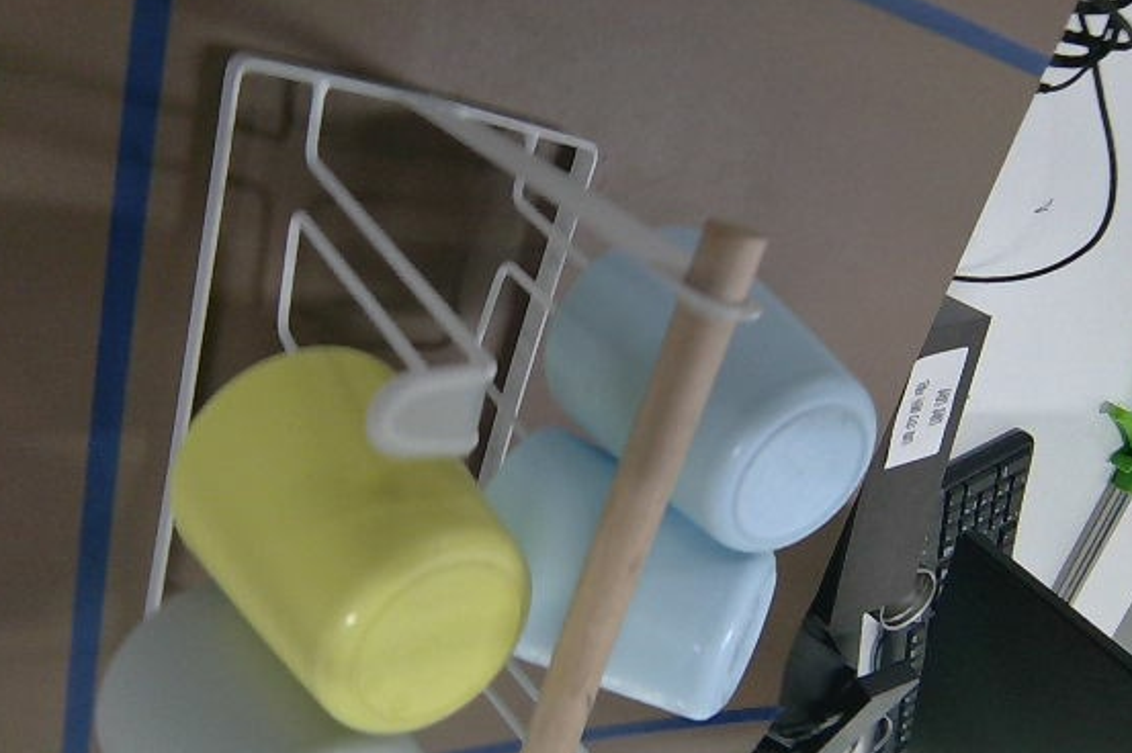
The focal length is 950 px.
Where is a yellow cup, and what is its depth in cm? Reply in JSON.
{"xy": [369, 565], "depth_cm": 20.4}
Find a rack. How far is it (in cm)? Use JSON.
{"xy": [428, 412], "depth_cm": 19.0}
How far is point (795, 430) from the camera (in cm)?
24.6
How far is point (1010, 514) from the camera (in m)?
0.82
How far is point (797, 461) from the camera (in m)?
0.25
